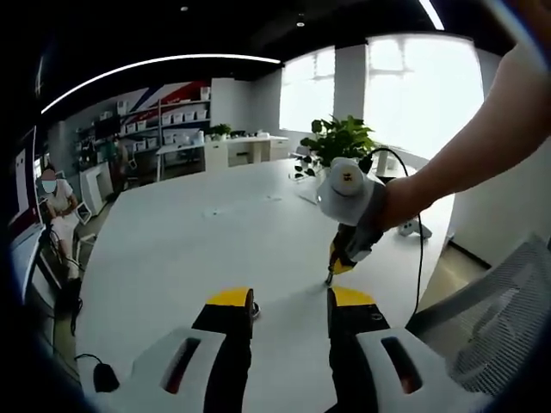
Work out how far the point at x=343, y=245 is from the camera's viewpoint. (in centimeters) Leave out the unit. 30.0
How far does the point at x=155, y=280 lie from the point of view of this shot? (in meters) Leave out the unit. 0.301
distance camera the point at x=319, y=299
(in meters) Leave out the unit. 0.306
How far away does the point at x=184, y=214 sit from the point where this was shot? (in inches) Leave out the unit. 22.5
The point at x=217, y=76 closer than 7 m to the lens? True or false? True
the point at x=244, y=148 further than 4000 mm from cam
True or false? True
